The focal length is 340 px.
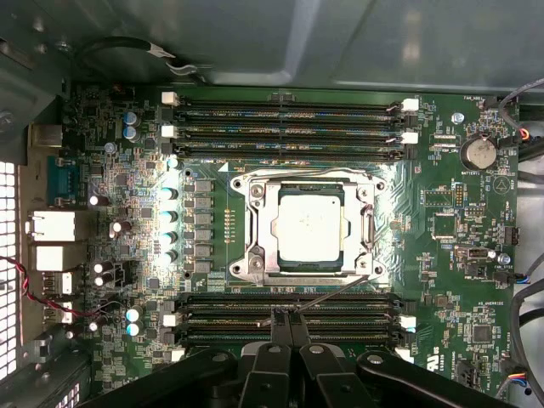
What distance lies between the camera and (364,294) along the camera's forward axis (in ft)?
0.744

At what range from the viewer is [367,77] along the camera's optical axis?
0.207 meters

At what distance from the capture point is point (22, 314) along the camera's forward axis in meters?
0.186

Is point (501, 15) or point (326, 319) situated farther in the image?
point (326, 319)

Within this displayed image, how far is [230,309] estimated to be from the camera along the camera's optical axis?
223 millimetres

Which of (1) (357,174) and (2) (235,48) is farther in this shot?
(1) (357,174)

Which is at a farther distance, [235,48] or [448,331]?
[448,331]

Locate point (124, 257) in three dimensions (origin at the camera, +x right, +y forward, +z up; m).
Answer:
(-0.097, 0.223, -0.031)

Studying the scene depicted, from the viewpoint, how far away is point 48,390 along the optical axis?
0.189m

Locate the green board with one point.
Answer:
(442, 281)

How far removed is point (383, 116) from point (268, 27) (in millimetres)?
104

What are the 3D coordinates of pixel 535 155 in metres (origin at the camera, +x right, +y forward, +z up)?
(0.193, 0.242, 0.040)

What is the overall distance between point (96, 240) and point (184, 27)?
0.471 feet

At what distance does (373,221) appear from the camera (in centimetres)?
22.3

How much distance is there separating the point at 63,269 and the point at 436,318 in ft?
0.794

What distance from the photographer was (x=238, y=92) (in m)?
0.222

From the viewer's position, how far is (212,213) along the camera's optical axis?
22.3cm

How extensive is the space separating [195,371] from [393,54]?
17.4 centimetres
